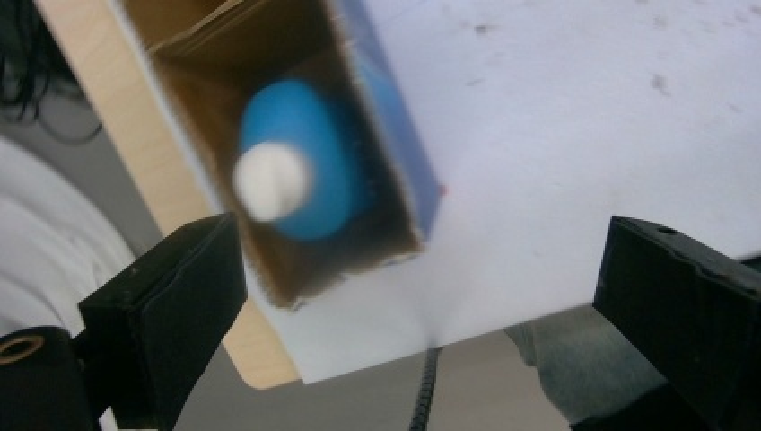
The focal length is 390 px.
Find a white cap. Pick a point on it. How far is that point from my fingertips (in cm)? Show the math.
Where the fingertips would meet: pixel (414, 241), depth ≈ 11.4 cm
White cap: pixel (273, 169), depth ≈ 16.2 cm
Ahead = object depth − fingertip depth = 16.2 − 11.4 = 4.8 cm
Right of the fingertips ≈ -5.4 cm
Down from the fingertips ≈ -2.7 cm
Straight-line distance = √(ahead² + right² + down²) = √(4.8² + (-5.4)² + (-2.7)²) = 7.7 cm
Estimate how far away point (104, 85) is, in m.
0.405
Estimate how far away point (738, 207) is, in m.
0.312
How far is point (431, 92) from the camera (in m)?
0.333
